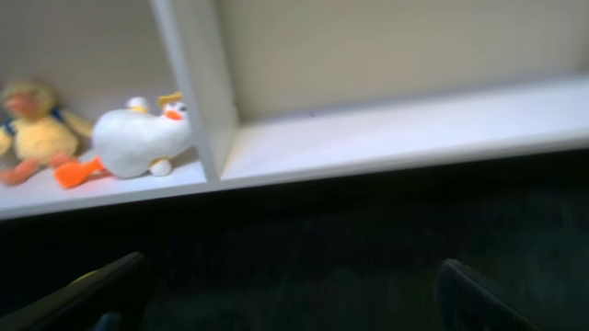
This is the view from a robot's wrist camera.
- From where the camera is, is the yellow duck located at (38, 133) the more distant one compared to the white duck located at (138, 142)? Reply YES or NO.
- YES
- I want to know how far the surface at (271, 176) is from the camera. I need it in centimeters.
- The surface at (271, 176) sits about 33.0 centimeters away.
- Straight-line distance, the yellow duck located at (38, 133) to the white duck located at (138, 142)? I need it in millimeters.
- Roughly 187 millimeters.
